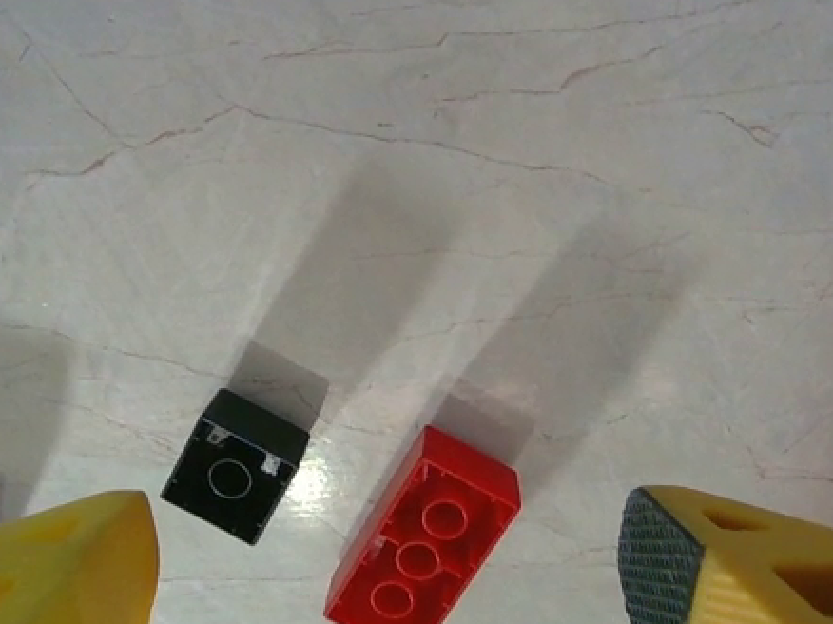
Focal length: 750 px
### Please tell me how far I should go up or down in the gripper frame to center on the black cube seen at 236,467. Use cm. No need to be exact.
down by 8

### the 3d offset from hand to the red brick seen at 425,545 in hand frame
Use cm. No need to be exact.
right by 1; down by 10; forward by 9

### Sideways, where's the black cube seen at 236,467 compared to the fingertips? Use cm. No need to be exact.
left by 4

